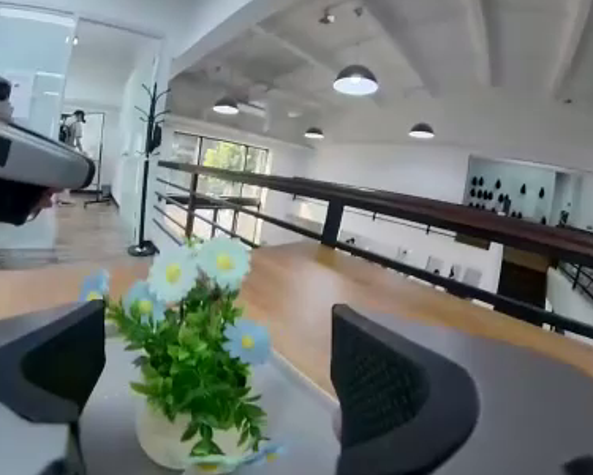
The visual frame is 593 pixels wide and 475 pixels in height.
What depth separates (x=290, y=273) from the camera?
0.635 metres

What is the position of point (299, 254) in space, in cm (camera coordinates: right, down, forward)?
(1.1, 5.3, 79.1)

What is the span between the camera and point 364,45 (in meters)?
3.576

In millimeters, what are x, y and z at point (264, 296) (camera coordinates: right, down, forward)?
(-61, 123, 496)

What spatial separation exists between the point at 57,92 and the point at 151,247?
1.819 metres

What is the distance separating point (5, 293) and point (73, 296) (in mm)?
121

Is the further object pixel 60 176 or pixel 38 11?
pixel 38 11

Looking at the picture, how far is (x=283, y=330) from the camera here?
1.334 feet

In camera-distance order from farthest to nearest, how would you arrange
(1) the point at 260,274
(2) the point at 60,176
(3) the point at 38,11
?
1. (3) the point at 38,11
2. (1) the point at 260,274
3. (2) the point at 60,176

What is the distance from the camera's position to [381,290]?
625 millimetres

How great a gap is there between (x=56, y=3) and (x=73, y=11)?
0.199 m

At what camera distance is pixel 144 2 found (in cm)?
138.5

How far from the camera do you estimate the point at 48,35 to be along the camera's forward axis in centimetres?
88.6

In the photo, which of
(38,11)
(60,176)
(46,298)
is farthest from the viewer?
(38,11)

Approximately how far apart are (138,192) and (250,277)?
2174 mm

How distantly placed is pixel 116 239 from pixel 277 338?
268.2 cm

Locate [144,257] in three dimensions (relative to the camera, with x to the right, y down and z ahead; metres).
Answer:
(-1.422, 0.237, 1.999)

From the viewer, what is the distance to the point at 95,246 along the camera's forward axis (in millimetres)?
1908

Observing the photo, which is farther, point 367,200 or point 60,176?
point 367,200

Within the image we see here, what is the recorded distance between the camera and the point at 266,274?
0.596 metres

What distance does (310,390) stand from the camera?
274 mm

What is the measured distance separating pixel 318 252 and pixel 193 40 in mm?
2180

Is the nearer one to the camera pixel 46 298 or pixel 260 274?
pixel 46 298
